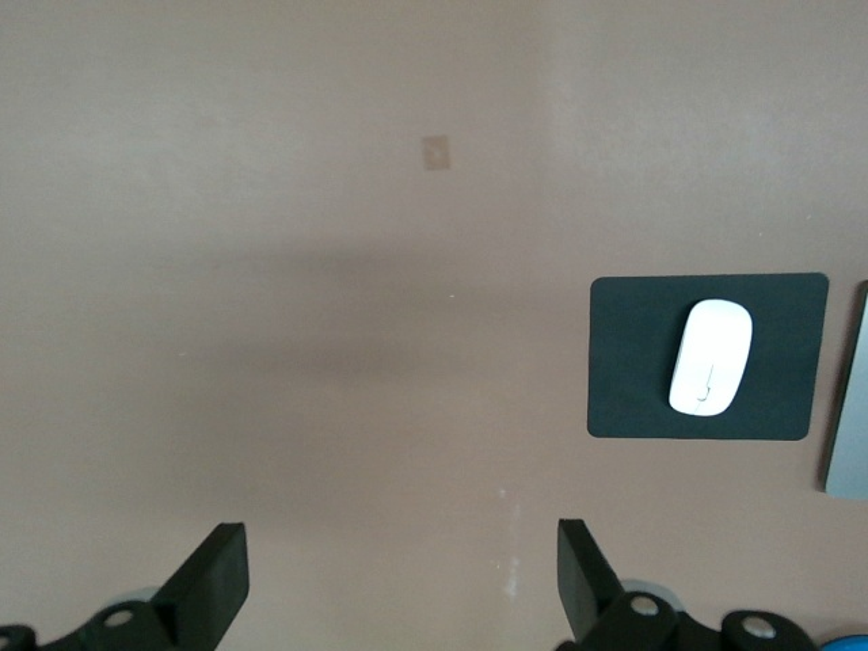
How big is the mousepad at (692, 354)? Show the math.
Actual span ≈ 20.6 cm
Edge pixels: (588, 353), (816, 356)
Span in pixels = √((816 - 588)² + (356 - 353)²) = 228 px
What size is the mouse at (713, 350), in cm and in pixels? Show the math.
Actual span ≈ 11.3 cm
Edge pixels: (697, 415), (726, 299)
Span in pixels = √((726 - 697)² + (415 - 299)²) = 120 px
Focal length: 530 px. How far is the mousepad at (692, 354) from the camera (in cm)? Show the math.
Depth = focal length · actual span / span in pixels = 530 · 20.6 / 228 = 47.9 cm
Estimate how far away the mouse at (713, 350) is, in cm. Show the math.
Depth = focal length · actual span / span in pixels = 530 · 11.3 / 120 = 49.9 cm
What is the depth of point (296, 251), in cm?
52.3
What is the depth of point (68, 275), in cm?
56.5
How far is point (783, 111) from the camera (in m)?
0.431
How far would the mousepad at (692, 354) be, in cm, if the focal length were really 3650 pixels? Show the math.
Depth = focal length · actual span / span in pixels = 3650 · 20.6 / 228 = 329.8 cm
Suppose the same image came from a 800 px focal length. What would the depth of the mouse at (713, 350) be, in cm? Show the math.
Depth = focal length · actual span / span in pixels = 800 · 11.3 / 120 = 75.3 cm
